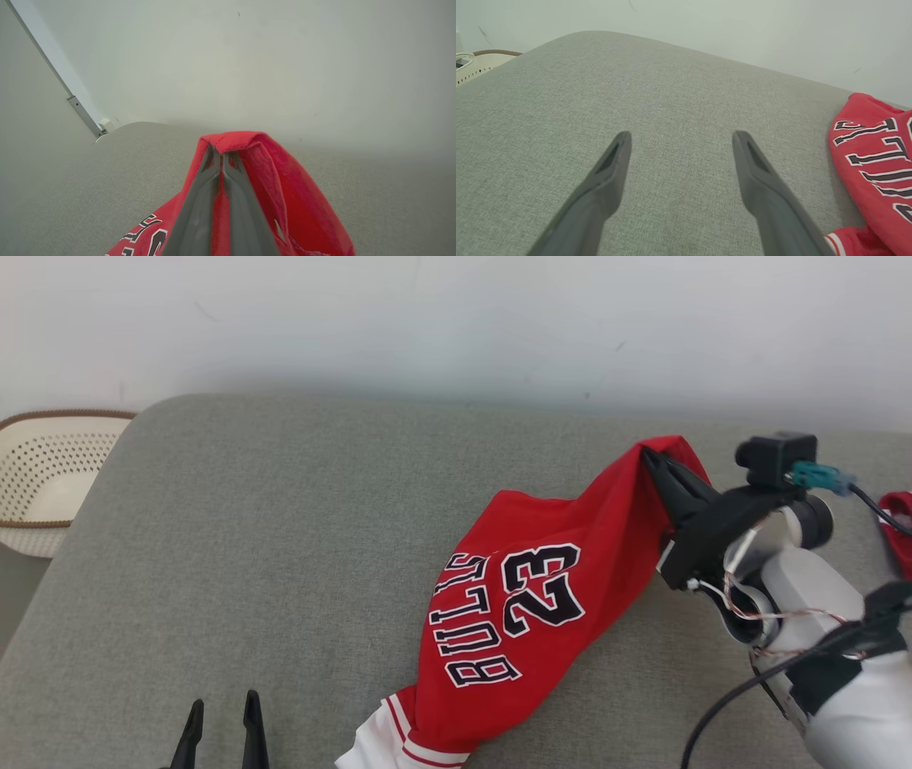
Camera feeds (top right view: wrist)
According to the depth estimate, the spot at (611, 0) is 60.0 cm from the camera.
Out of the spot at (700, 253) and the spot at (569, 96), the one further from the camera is the spot at (569, 96).
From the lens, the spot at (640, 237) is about 16.2 cm away.
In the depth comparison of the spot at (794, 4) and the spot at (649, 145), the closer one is the spot at (649, 145).
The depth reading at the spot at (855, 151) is 22.8 cm.
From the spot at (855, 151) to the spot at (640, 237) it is 20.3 cm.
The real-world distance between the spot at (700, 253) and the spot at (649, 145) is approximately 9.8 cm.
